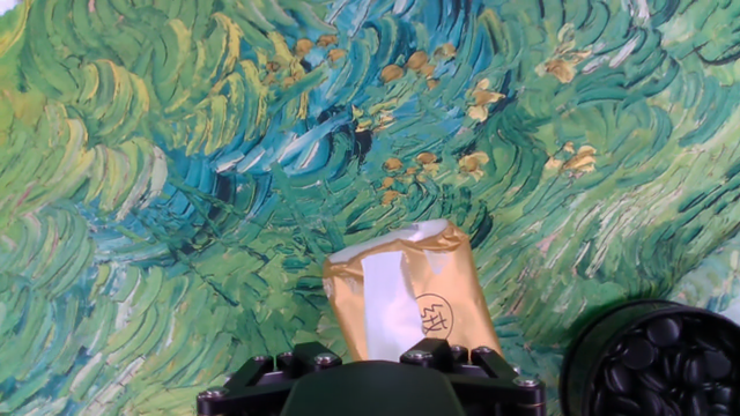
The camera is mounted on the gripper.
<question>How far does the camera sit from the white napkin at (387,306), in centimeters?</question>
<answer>30.3</answer>
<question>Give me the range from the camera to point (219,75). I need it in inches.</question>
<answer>14.7</answer>
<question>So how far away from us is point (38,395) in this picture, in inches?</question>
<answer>14.5</answer>
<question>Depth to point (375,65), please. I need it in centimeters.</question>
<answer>37.7</answer>
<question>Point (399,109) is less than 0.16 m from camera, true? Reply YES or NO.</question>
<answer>NO</answer>
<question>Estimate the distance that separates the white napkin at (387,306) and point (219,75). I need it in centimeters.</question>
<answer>20.6</answer>
